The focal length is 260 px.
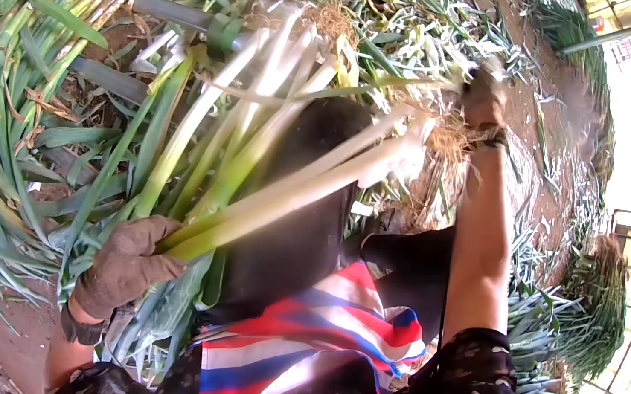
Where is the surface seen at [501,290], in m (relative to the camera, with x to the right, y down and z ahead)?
(0.235, 0.114, 0.251)

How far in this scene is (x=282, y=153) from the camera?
1.217 feet

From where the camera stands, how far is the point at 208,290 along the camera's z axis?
1.073 feet

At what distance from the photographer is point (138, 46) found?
1.994 feet

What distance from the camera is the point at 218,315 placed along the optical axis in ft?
1.078

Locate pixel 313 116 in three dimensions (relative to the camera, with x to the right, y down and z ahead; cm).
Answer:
(-0.2, -12.0, 37.9)

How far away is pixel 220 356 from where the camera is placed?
219 millimetres

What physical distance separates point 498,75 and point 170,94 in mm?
1386

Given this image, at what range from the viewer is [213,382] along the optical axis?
0.574ft

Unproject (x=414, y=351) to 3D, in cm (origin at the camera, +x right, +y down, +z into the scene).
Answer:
(16.9, 25.2, 35.4)

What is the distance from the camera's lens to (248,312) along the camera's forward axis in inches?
12.75

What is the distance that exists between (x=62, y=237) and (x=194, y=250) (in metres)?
0.363

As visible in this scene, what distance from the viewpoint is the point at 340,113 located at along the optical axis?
39.9 cm

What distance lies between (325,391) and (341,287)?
0.637ft

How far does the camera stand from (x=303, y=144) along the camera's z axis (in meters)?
0.383

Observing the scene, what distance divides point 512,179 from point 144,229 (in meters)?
1.403
